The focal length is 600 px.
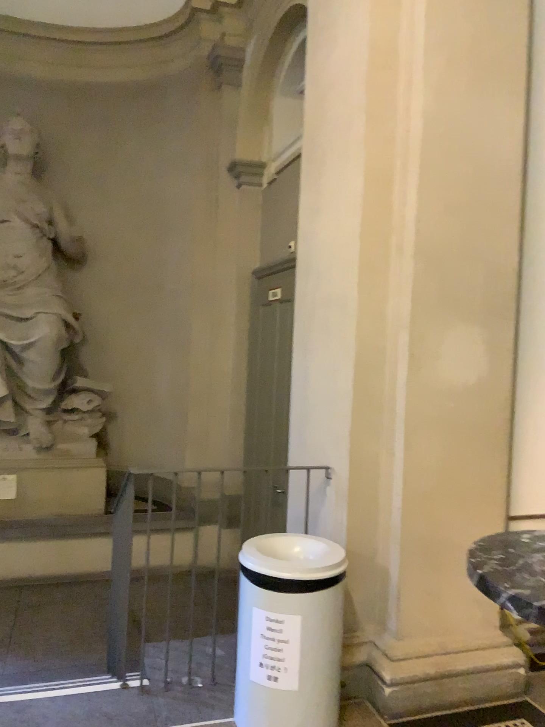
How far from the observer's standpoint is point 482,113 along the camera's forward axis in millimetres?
2766

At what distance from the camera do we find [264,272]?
4.96 meters

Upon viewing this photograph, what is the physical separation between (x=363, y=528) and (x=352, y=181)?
1649mm

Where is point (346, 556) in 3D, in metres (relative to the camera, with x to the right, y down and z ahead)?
(0.36, 0.97, 2.92)

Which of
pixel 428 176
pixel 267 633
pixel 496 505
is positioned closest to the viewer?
pixel 267 633

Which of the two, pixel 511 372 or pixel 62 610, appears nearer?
pixel 511 372

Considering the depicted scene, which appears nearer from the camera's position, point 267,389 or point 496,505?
point 496,505

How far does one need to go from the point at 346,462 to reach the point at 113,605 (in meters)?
1.54

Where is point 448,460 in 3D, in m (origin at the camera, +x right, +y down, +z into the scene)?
(0.81, 0.48, 2.76)

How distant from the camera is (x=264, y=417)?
15.7 ft

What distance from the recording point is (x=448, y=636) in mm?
2764

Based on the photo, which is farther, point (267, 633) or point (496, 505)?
point (496, 505)

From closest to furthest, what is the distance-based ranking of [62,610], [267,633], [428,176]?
[267,633] → [428,176] → [62,610]

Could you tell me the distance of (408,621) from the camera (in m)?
2.71

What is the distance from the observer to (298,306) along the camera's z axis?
342 centimetres

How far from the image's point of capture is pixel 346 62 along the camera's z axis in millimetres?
3018

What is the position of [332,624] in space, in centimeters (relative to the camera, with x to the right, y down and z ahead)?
(25, 109, 244)

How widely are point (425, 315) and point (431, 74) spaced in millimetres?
1063

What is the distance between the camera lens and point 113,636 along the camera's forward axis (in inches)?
130

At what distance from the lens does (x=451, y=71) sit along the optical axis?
106 inches

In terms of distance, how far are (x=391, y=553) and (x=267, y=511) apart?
6.83 feet

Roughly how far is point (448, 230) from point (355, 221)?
43 centimetres

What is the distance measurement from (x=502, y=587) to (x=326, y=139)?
2.56 meters
